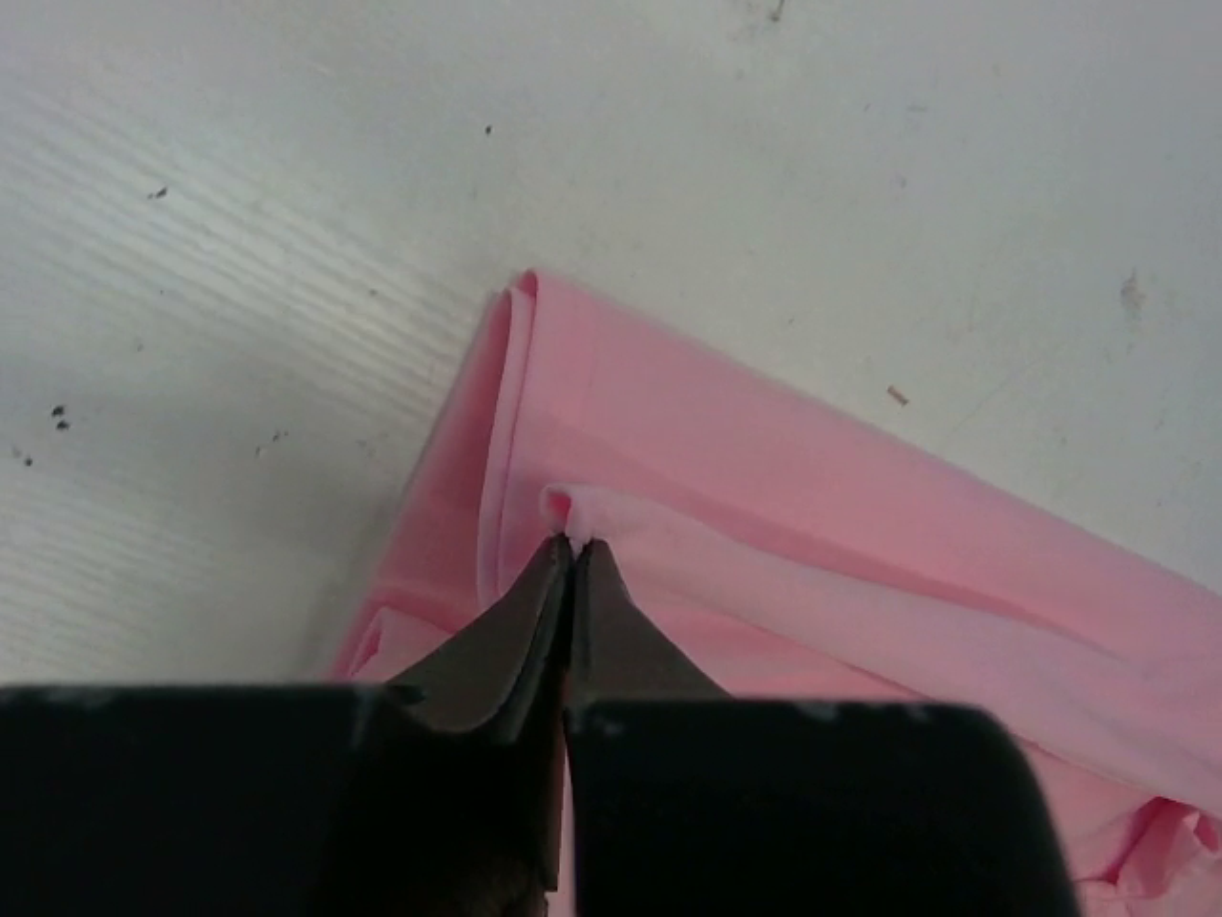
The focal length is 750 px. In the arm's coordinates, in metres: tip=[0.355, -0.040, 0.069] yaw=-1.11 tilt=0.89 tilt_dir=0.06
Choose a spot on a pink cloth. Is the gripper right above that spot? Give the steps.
Pink cloth: pixel (816, 558)
Where the gripper would land: (504, 516)
Gap right in the picture ≈ 0.106 m
Gap up in the picture ≈ -0.020 m
Picture right, in the arm's axes = (cos(yaw), sin(yaw)) = (cos(-1.11), sin(-1.11)) = (0.445, -0.896)
Picture up, in the arm's axes = (-sin(yaw), cos(yaw)) = (0.896, 0.445)
Move = gap right × picture right + gap up × picture up = 0.106 × (0.445, -0.896) + (-0.020) × (0.896, 0.445) = (0.029, -0.104) m
Goal = tip + move = (0.355, -0.040) + (0.029, -0.104) = (0.384, -0.144) m
Distance to move = √(0.029² + (-0.104)²) = 0.108 m
Lined up (within 0.02 m)? 0.108 ≥ 0.02, so no
